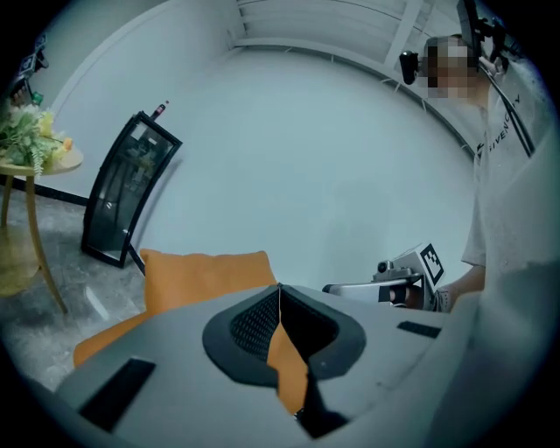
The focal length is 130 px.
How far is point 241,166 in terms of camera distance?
74.1 centimetres

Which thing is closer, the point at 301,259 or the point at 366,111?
the point at 301,259

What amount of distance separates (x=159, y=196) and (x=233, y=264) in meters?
0.935

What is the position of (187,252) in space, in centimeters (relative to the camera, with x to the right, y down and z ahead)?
(-56.3, 18.8, 70.5)

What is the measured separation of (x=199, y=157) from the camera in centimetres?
78.5

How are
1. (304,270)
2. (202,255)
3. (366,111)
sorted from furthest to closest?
(366,111), (304,270), (202,255)

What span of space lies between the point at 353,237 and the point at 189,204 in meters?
0.984

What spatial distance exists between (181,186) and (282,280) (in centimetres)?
88.1

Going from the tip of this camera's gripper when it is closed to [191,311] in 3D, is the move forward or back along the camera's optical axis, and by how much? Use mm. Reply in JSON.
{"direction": "back", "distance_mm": 53}

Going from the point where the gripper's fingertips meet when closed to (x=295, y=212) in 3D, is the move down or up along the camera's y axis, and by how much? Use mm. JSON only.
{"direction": "up", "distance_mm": 104}

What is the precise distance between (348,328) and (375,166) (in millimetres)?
922

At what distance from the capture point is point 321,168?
0.694 m

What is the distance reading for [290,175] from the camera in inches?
27.76

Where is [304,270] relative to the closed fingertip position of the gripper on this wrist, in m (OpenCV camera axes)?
(0.121, 0.192, 0.522)

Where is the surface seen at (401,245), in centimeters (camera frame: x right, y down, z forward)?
(70.7, 13.6, 59.8)

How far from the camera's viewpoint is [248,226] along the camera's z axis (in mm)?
688

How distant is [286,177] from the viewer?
27.76 inches

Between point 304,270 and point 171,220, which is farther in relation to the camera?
point 171,220

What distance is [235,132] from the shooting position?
783 millimetres

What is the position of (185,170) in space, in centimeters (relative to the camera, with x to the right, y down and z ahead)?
(-65.9, -36.7, 78.2)

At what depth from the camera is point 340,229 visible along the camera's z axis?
64.4 centimetres

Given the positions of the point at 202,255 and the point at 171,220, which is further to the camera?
the point at 171,220

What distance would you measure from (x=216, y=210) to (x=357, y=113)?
119.7cm

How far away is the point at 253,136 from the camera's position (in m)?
0.764

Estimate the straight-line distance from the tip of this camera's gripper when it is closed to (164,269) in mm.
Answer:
276

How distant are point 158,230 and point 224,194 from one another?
0.585 metres

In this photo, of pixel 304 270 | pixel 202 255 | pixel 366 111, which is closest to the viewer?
pixel 202 255
